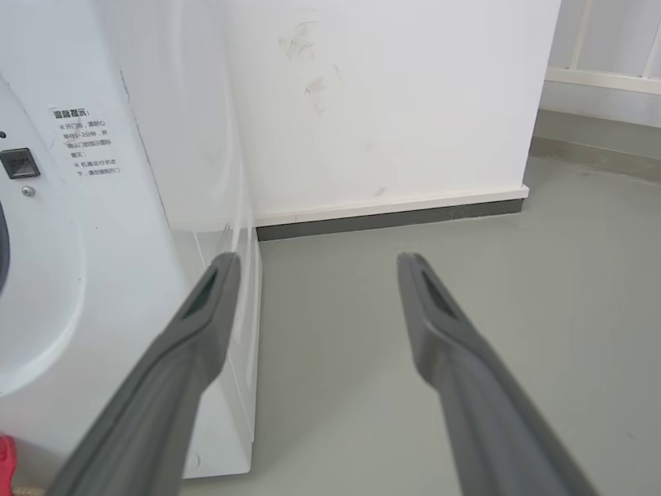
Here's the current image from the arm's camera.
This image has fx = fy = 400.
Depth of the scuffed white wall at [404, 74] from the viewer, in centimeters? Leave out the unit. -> 82.8
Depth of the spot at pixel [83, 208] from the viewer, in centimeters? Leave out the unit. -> 28.9
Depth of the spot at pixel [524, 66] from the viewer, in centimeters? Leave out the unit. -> 83.4
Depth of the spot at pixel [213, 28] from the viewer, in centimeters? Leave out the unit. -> 62.3
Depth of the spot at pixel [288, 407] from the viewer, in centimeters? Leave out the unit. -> 65.5
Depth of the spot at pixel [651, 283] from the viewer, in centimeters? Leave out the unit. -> 82.3
